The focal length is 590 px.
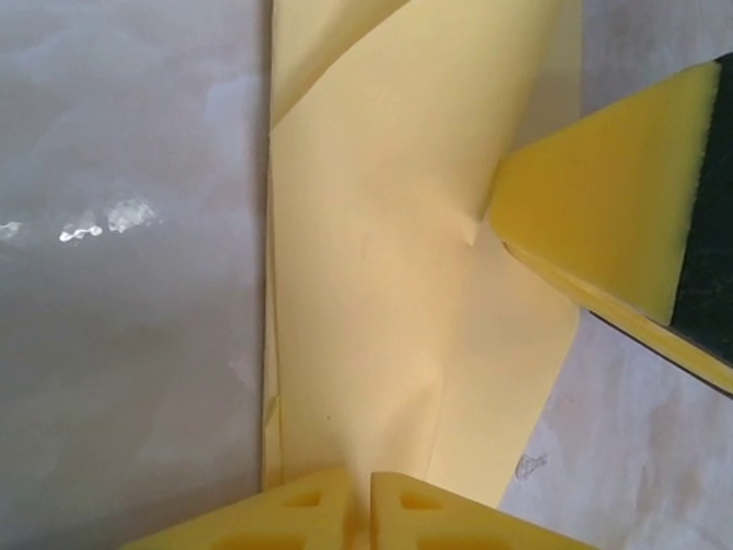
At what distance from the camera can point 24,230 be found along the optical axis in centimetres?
6.5

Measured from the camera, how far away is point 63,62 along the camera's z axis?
67 mm

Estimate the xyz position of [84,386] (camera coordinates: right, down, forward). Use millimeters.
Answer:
(-34, 14, 71)

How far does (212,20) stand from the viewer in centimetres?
7.9

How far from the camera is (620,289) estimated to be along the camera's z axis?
0.068 metres

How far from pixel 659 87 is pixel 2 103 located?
0.073 metres

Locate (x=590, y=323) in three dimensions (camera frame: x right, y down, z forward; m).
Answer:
(0.060, 0.013, 0.158)

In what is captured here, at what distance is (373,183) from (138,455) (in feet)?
0.176

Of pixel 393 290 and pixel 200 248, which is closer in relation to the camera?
pixel 200 248

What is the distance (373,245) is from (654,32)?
135 millimetres

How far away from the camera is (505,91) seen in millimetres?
122

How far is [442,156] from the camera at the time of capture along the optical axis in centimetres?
10.8

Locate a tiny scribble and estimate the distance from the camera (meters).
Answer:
[532, 467], 0.142 meters

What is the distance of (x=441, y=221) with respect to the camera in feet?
0.363

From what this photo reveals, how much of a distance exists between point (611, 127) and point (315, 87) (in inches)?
1.64

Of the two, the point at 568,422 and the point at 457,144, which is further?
the point at 568,422

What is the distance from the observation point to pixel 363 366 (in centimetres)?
10.0

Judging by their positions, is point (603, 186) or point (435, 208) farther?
point (435, 208)
